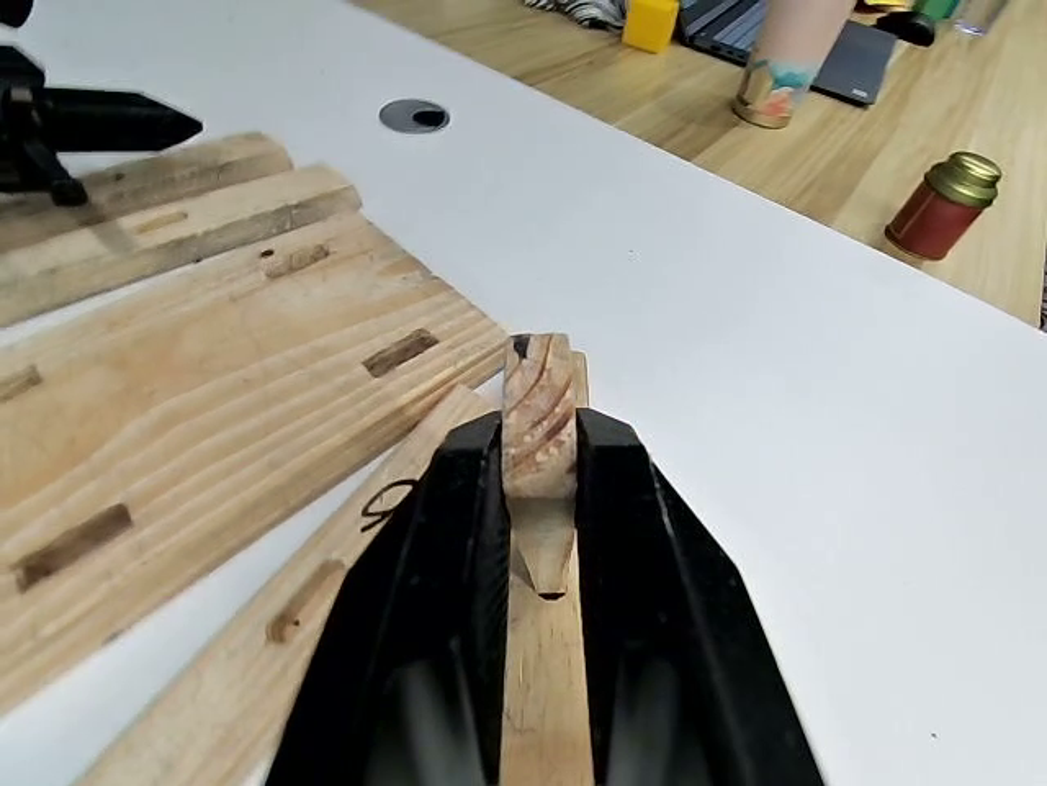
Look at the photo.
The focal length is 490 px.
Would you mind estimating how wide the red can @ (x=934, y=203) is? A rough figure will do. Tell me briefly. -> I'd say 51 mm.
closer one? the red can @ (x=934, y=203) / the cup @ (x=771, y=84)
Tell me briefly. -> That would be the red can.
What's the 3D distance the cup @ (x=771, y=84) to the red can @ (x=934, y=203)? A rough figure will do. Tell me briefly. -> Approximately 200 mm.
